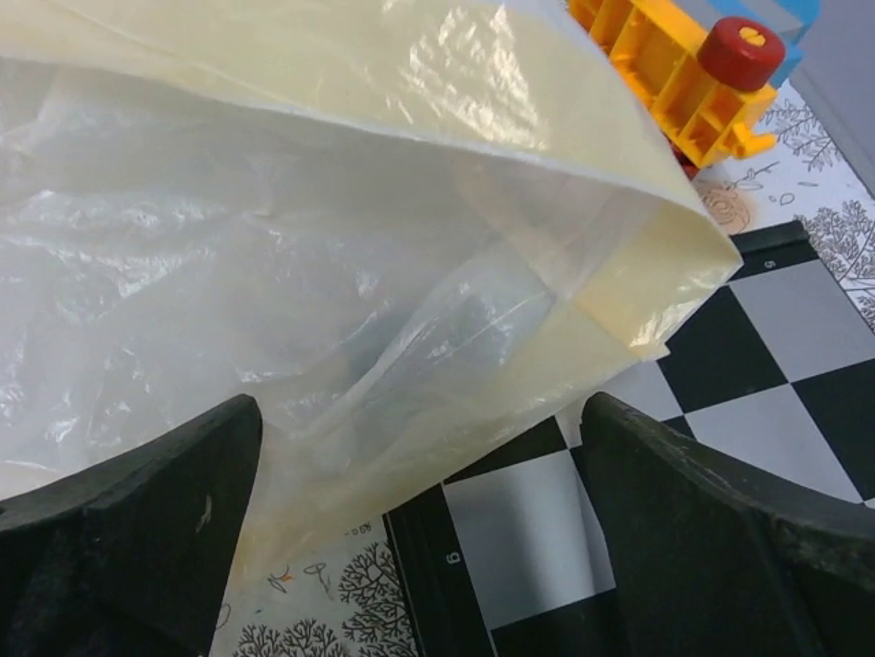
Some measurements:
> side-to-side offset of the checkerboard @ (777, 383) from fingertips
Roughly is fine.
Right: 104 millimeters.
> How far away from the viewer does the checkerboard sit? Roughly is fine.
Approx. 171 millimeters.
